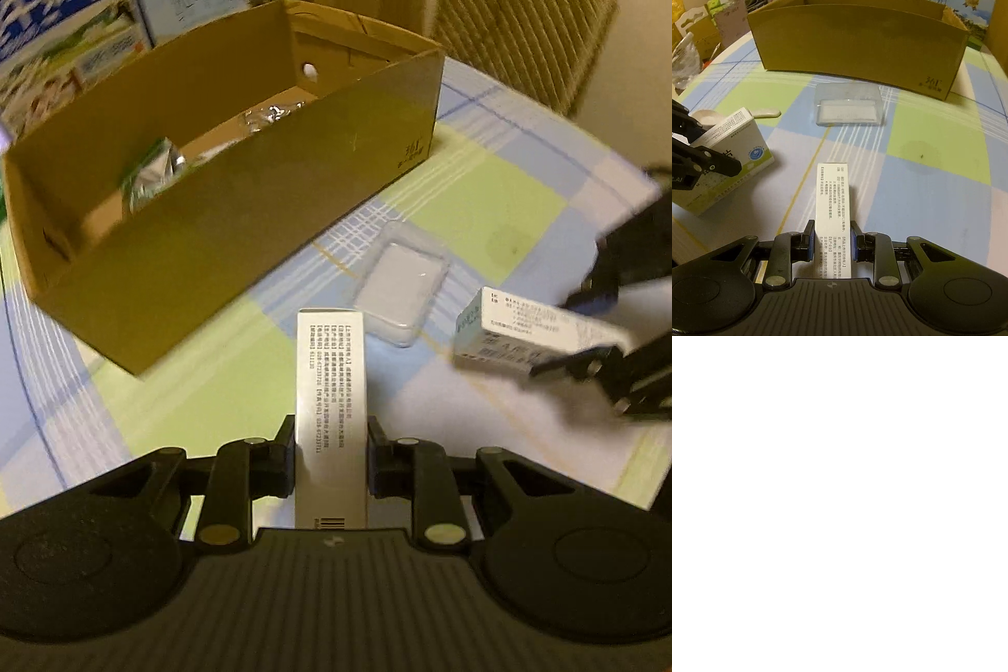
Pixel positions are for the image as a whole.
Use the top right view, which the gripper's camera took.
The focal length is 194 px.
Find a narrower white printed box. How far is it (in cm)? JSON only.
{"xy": [832, 191], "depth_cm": 13.6}
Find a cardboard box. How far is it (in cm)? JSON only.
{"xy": [858, 44], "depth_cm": 22.6}
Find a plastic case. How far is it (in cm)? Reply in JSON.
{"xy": [848, 106], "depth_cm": 25.6}
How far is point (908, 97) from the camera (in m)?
0.261
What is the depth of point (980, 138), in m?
0.221
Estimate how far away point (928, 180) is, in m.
0.197
